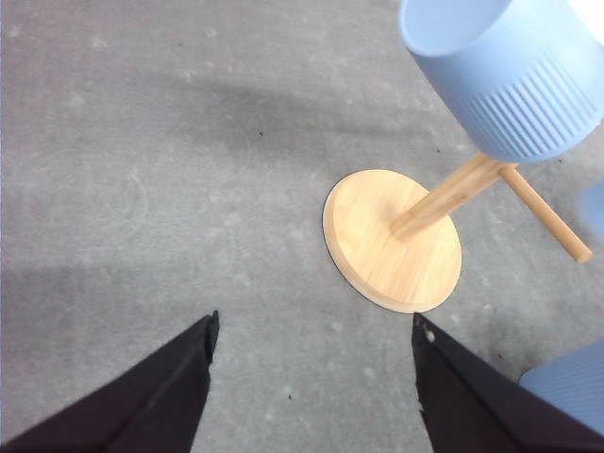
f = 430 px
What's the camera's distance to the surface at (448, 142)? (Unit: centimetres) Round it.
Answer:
It's about 54 centimetres away.
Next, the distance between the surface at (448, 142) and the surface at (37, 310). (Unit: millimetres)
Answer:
Looks like 465 millimetres.
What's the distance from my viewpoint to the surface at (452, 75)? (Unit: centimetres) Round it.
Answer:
Depth: 20 centimetres.
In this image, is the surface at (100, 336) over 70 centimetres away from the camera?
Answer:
no
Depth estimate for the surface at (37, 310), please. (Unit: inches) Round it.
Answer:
Looks like 11 inches.
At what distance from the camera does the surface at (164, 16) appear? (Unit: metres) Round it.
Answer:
0.45 metres.
